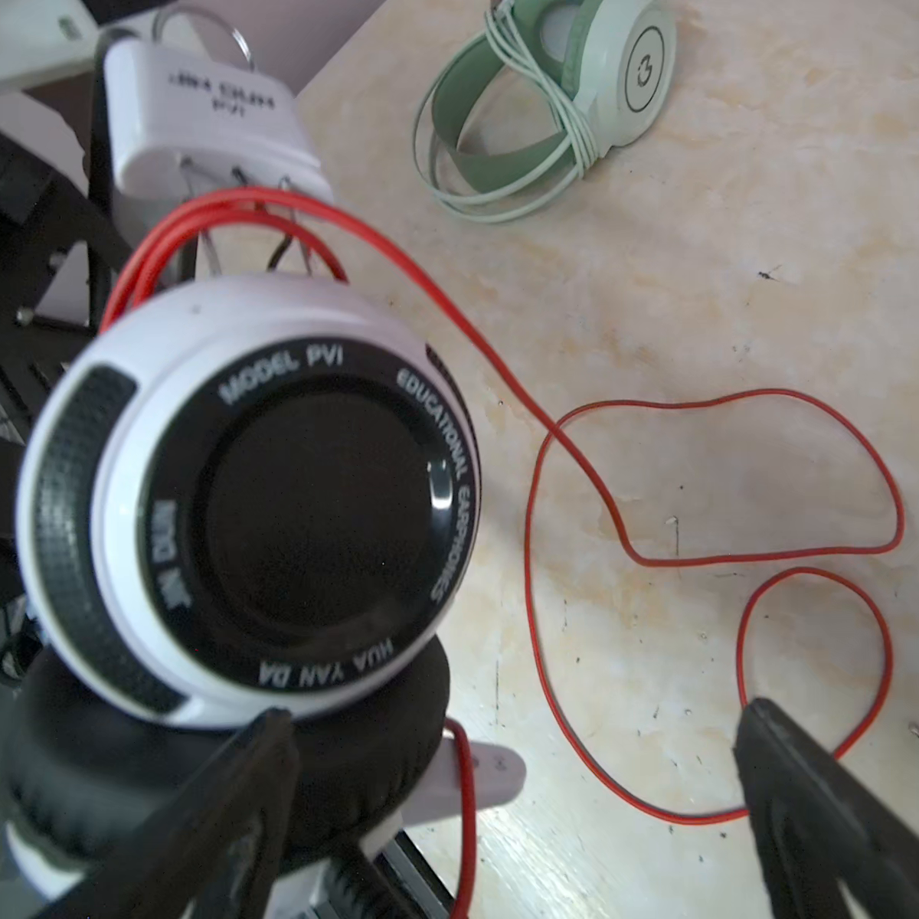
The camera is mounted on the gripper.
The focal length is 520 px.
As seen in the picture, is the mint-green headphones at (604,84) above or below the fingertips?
above
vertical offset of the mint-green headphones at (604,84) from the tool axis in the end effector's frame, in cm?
up: 13.1 cm
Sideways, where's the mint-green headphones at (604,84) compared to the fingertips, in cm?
right: 7.1 cm
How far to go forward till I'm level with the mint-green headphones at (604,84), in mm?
374 mm
